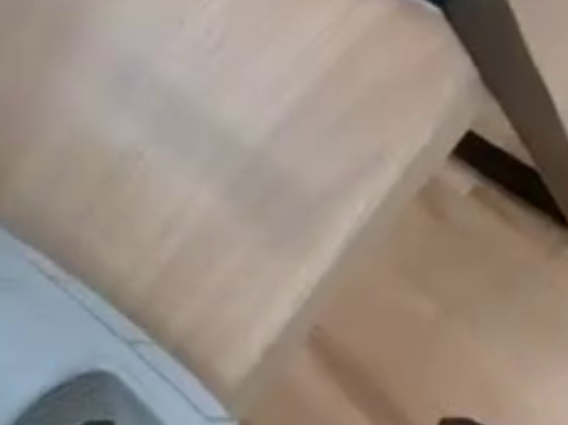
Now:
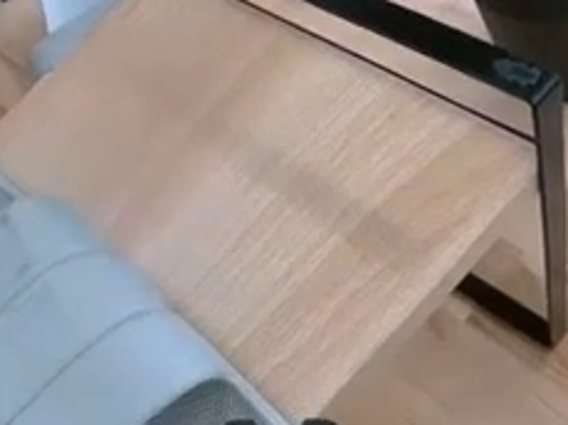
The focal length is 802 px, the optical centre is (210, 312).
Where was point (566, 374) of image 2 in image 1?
out of view
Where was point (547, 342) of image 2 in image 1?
[565, 223]
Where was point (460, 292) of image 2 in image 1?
[460, 164]
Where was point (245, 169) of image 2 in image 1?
[104, 87]
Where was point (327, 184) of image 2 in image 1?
[202, 105]
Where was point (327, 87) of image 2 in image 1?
out of view
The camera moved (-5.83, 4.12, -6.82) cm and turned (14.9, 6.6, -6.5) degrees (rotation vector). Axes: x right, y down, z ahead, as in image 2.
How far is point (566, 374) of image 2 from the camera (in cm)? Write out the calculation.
In image 1: out of view, so can't triangulate
Depth ≈ 34.9 cm
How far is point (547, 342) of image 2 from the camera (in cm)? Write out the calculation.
In image 1: (565, 223)
Lens distortion: small
Without the rotation = (565, 223) rotated by (-14.9, -6.6, 6.5) degrees = (458, 467)
Disparity in y = 467 - 342 = 125 px
Pixels from centre = 467 - 312 = 155 px
Depth = (focal length × move down - pixels from centre × move ahead) / disparity = (802 × 4.12 - 155 × (-6.82)) / 125 = (3304.24 - (-1057.1)) / 125 = 4361.34 / 125 = 34.9 cm
